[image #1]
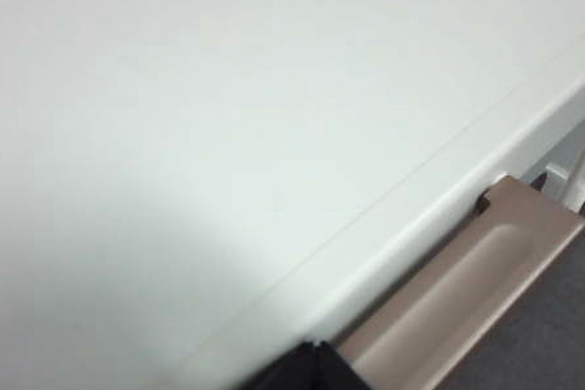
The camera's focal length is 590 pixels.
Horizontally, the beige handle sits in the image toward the right.
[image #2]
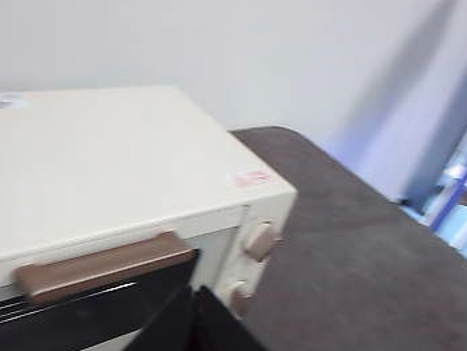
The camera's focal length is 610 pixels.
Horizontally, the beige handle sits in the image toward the left.
